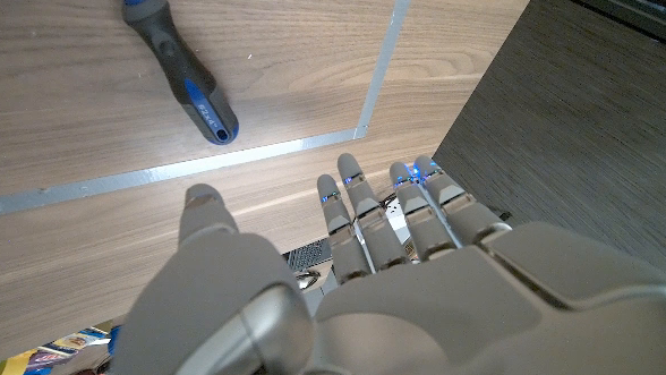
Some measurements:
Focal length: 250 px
Looking at this photo, what's the depth of point column 247, row 194, in cm? Answer: 31.6 centimetres
If you measured straight from point column 147, row 156 to point column 247, row 194 with a ruler, what would you get, in cm? Answer: 11.2 centimetres
Find the distance between point column 147, row 156 and the camera. Give it in cm. Answer: 22.7 centimetres
Relative to point column 131, row 53, how far back does point column 165, row 248 sit, in cm? Answer: 13.4 centimetres
Is point column 325, row 161 or point column 44, row 164 the nearer one? Answer: point column 44, row 164
Camera-to-point column 82, row 194 range, in cm? Answer: 22.0 centimetres
